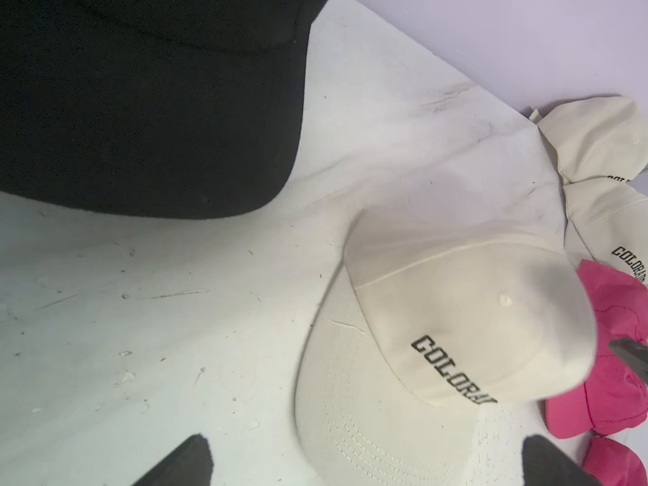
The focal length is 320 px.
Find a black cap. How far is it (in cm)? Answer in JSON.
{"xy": [122, 106], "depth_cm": 13.8}
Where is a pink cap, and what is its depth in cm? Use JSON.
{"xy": [606, 406], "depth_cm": 36.4}
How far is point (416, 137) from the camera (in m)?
0.315
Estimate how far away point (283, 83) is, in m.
0.192
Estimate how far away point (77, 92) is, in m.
0.130
